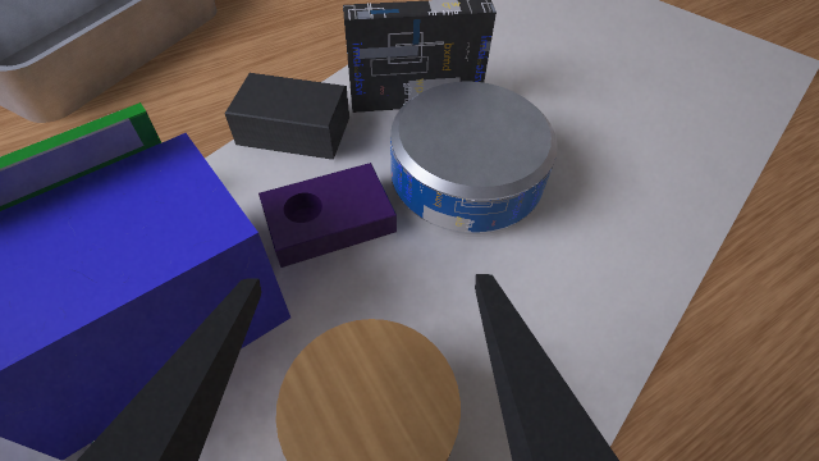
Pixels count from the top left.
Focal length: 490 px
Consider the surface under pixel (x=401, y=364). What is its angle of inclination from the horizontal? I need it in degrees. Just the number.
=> 0
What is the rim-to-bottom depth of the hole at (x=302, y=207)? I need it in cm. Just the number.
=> 1.2
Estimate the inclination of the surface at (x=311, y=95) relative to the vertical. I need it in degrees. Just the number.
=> 90
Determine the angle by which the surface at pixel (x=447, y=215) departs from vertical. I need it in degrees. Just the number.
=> 0
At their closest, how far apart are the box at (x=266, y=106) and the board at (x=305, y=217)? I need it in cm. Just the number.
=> 2.2
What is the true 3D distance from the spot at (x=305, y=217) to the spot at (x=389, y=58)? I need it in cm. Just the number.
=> 10.3
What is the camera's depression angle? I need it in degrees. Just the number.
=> 54
